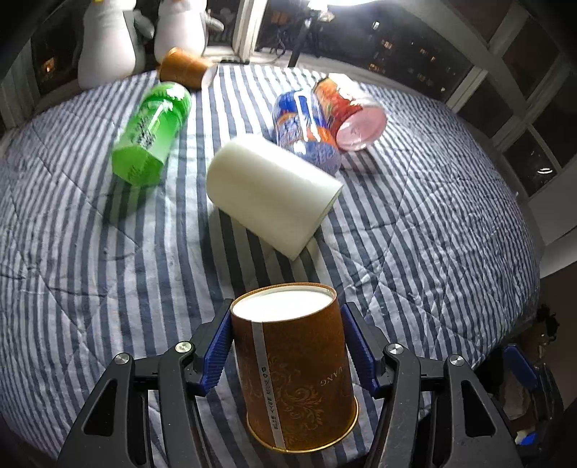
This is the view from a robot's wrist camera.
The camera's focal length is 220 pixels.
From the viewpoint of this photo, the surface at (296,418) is 3.3 in away.
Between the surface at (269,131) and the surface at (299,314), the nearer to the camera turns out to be the surface at (299,314).
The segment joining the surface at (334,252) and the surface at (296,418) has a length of 6.0 in.
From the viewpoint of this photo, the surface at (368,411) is 6.0 in away.
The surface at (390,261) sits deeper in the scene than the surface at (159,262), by 2.3 in.
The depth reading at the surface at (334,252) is 8.3 in.
